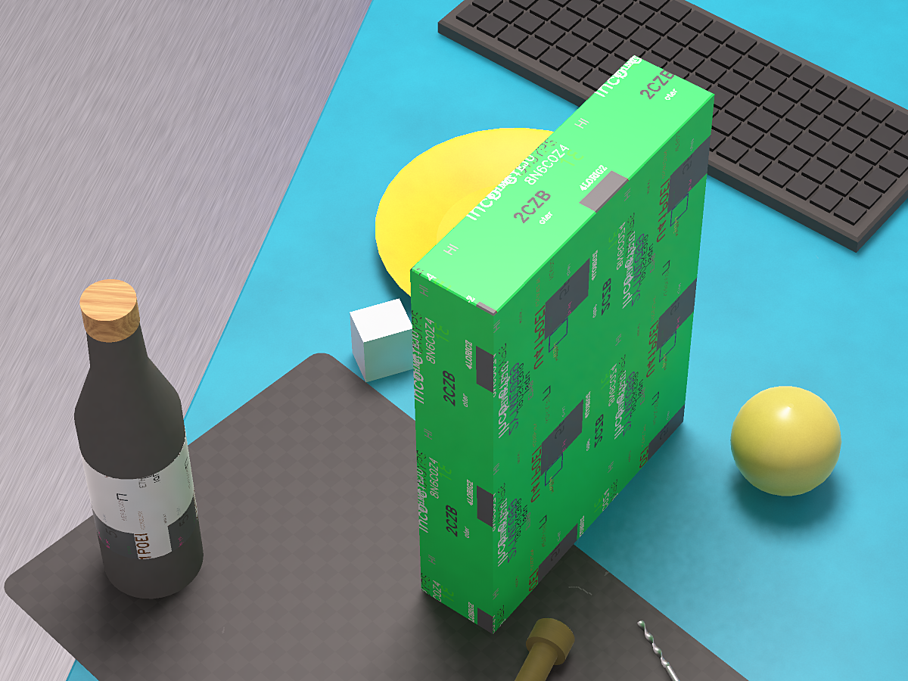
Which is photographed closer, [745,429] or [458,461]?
[458,461]

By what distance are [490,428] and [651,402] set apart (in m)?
0.21

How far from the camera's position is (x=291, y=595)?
1.43 metres

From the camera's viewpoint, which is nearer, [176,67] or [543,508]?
[543,508]

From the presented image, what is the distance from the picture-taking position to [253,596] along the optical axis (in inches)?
56.47

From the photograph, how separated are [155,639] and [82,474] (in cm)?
114.9

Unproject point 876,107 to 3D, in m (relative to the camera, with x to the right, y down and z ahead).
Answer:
(0.294, -0.162, 1.682)

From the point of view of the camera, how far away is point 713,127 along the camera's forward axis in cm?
167.2

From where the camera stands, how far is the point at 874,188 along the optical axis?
1633 millimetres

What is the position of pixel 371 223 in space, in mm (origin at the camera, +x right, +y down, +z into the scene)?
(-56, -79, 1636)

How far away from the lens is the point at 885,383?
1.54 m

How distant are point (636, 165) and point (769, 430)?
23.8 centimetres

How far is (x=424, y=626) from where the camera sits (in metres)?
1.42

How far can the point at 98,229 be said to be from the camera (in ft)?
9.12

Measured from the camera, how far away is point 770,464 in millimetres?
1438

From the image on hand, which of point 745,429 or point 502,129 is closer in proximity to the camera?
point 745,429

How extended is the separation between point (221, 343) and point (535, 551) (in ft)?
0.92
